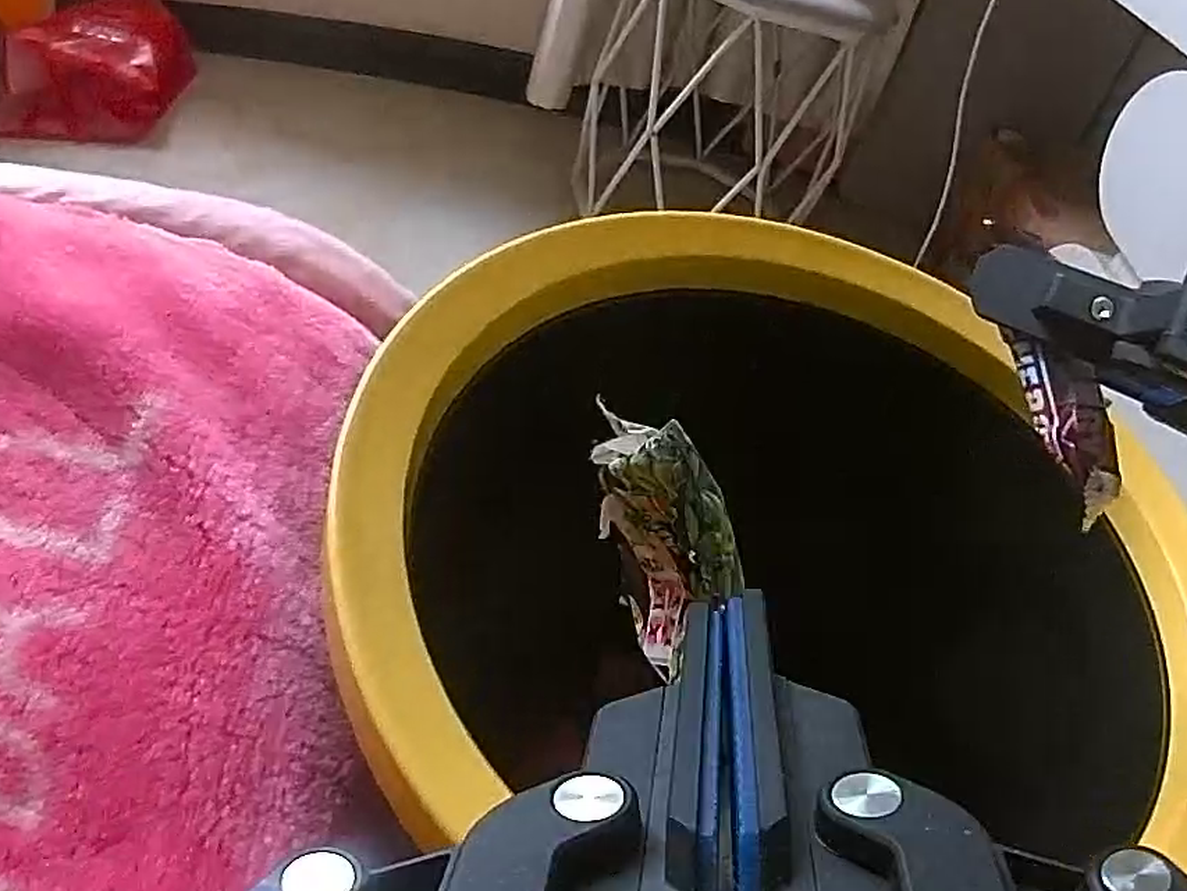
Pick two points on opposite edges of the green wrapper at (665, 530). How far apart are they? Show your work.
Real size ≈ 2.0 cm
Endpoints: (618, 547), (726, 509)
Apparent size = √((726 - 618)² + (547 - 509)²) = 114 px
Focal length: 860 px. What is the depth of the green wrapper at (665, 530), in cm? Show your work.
Depth = focal length · real size / apparent size = 860 · 2.0 / 114 = 15.1 cm
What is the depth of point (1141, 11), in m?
0.647
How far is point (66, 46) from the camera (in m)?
0.930
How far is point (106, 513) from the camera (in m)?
0.172
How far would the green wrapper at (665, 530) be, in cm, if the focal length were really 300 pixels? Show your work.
Depth = focal length · real size / apparent size = 300 · 2.0 / 114 = 5.3 cm
